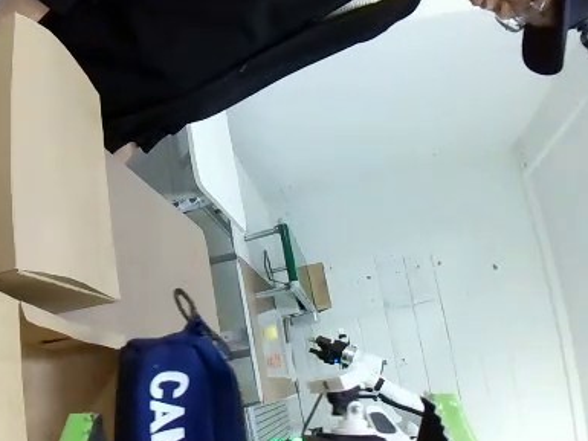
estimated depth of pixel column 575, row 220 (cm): 308.7
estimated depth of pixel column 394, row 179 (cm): 369.2
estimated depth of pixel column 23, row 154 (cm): 40.1
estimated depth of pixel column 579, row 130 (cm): 292.6
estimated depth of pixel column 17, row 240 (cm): 37.2
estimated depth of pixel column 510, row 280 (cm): 339.7
